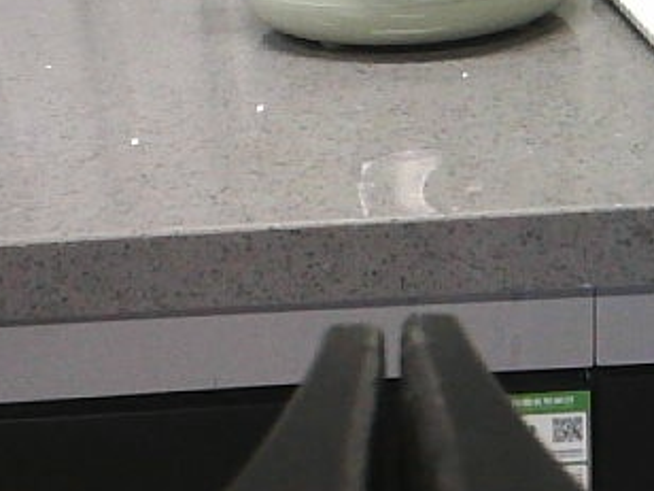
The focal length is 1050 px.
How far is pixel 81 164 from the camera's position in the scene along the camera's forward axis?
0.513 meters

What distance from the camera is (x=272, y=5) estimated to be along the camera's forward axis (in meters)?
0.636

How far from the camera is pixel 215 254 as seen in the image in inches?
17.57

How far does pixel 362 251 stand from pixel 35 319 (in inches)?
5.73

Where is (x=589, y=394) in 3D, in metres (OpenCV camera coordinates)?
(0.123, 0.069, 0.499)

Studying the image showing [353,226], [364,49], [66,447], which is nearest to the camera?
[353,226]

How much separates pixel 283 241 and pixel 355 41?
0.752ft

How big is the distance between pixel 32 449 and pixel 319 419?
1.444 feet

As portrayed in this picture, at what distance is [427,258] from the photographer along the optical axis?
0.445 meters

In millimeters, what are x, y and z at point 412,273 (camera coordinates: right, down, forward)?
(37, 12, 449)

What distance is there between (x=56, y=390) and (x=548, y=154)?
0.823ft

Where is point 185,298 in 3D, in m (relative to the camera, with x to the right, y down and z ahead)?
(-0.060, 0.022, 0.459)

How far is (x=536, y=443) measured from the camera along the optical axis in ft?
0.220

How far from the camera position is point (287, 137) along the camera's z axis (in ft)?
1.715

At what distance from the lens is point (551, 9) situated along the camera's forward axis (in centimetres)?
66.5

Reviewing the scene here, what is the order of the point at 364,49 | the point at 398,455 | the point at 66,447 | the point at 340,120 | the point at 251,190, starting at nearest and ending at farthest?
the point at 398,455 < the point at 251,190 < the point at 66,447 < the point at 340,120 < the point at 364,49

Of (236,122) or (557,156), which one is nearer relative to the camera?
(557,156)

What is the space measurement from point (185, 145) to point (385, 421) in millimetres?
436

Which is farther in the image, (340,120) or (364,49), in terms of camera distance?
(364,49)

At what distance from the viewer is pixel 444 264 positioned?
0.447 meters

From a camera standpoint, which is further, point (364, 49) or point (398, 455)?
point (364, 49)

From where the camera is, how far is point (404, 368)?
109 mm
